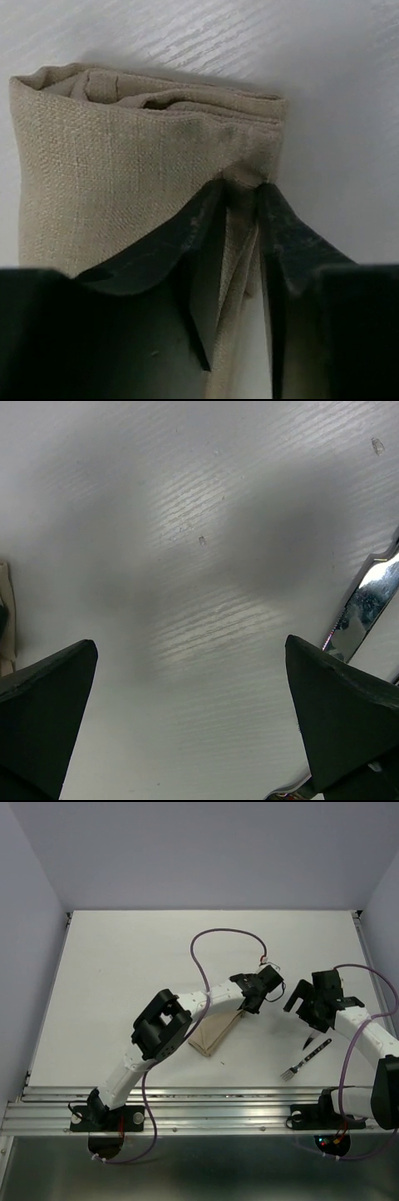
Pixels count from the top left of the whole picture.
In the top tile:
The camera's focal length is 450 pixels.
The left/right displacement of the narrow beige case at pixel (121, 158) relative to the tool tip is 4 centimeters to the left.
